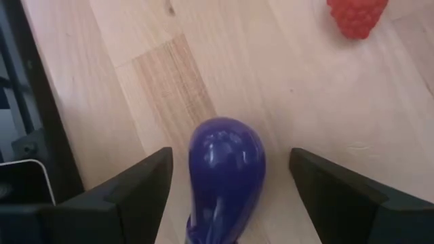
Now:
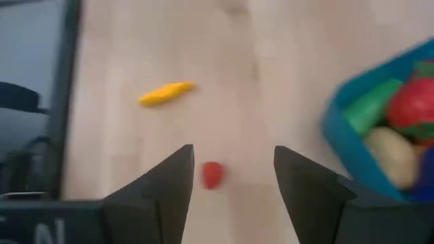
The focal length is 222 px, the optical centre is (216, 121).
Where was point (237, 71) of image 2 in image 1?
out of view
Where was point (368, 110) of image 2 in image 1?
out of view
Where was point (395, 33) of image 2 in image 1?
out of view
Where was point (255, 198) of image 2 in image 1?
out of view
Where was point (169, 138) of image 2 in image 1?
out of view
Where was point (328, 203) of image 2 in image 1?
on the gripper
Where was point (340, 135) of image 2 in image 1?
out of view
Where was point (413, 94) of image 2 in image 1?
out of view
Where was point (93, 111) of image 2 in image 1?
out of view
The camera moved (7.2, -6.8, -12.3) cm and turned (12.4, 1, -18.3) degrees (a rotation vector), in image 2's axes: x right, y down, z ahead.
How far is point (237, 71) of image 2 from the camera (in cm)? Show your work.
Match in image 1: out of view, so can't triangulate
Depth by eye ~ 26.8 cm
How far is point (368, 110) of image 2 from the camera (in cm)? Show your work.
Match in image 1: out of view, so can't triangulate
Depth by eye ~ 20.1 cm
